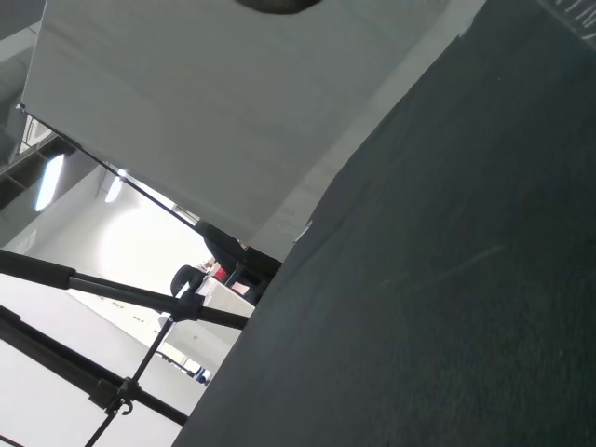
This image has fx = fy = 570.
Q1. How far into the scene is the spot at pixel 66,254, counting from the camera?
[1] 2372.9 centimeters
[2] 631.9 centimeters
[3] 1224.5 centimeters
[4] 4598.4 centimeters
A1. 2

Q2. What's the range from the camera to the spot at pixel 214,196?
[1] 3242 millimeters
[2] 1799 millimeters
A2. 2

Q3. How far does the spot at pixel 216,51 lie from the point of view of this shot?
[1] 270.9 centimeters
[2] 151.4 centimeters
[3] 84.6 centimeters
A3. 2

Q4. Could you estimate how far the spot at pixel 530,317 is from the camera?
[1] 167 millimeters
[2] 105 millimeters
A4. 1

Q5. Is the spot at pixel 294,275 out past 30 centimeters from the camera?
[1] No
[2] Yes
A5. 2

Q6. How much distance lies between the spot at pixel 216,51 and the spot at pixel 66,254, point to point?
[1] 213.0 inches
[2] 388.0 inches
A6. 1

